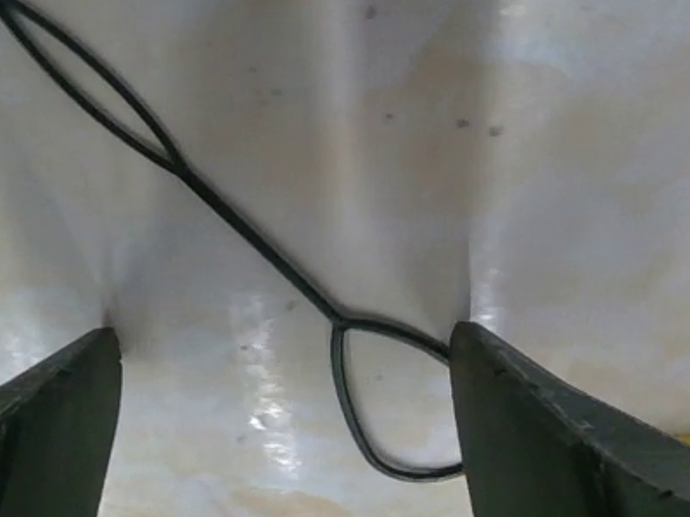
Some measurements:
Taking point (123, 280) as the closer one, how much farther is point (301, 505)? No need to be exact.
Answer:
4 cm
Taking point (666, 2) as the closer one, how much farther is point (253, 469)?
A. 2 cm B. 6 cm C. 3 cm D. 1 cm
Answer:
B. 6 cm
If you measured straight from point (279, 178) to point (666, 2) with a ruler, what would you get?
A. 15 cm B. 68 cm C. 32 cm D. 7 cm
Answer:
D. 7 cm
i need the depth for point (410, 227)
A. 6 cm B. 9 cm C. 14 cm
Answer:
C. 14 cm
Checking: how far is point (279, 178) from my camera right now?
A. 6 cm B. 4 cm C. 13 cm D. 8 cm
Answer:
C. 13 cm
